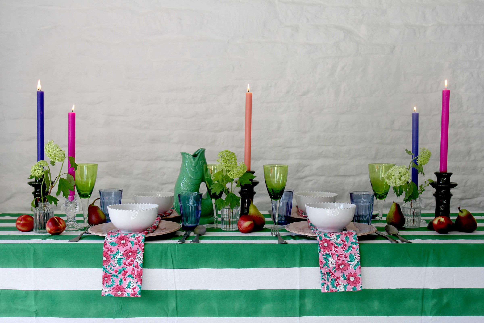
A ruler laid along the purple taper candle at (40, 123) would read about 0.25 m.
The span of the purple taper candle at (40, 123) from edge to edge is 0.02 m.
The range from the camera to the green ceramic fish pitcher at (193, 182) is 1.70 m.
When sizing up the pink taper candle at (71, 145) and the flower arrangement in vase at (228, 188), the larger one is the pink taper candle.
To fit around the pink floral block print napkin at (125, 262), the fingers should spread 0.12 m.
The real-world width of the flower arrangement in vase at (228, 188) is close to 0.12 m.
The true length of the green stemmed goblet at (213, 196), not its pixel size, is 0.21 m.
